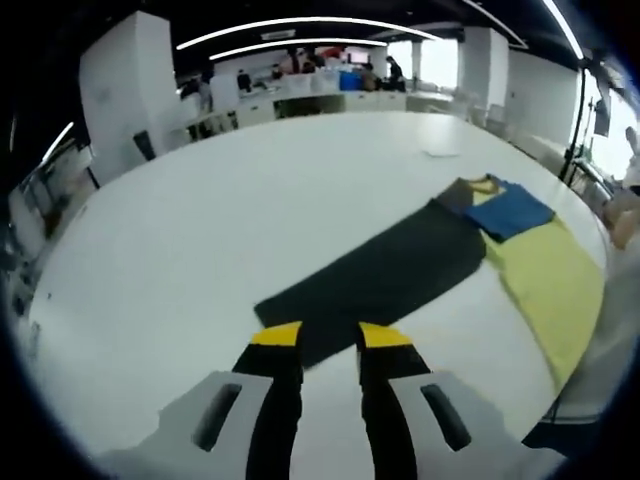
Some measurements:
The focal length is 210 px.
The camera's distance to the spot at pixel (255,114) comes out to 1841 mm.
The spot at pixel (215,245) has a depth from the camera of 285 mm.
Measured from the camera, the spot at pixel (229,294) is 224 mm away.
